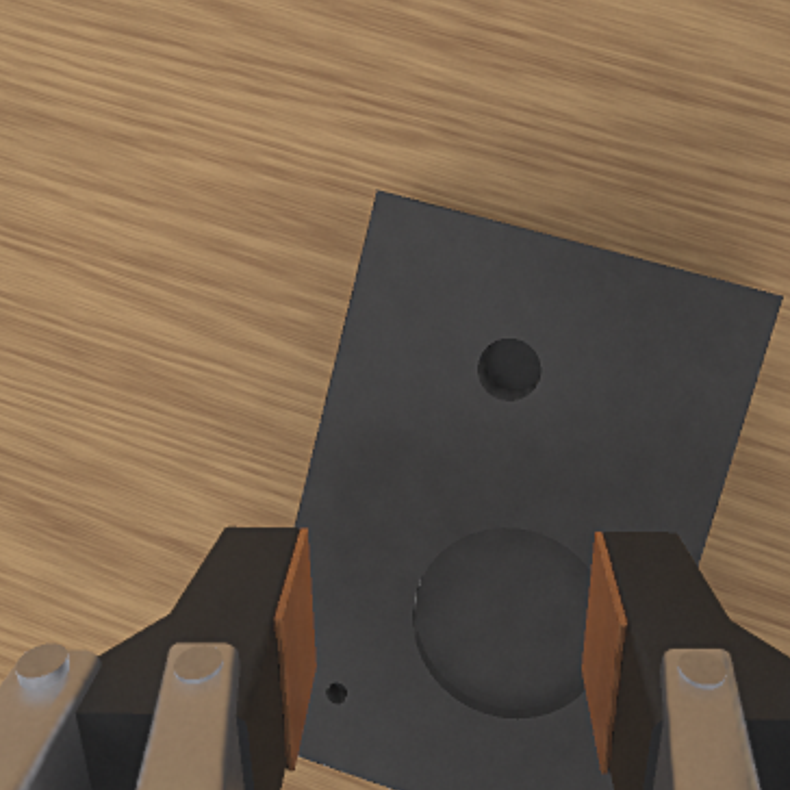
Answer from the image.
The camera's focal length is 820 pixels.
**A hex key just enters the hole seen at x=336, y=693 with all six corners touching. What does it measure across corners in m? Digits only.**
0.005

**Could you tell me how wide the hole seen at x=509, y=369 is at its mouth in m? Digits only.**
0.012

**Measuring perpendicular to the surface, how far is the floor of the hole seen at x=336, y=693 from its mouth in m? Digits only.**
0.006

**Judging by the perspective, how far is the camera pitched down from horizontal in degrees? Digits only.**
74

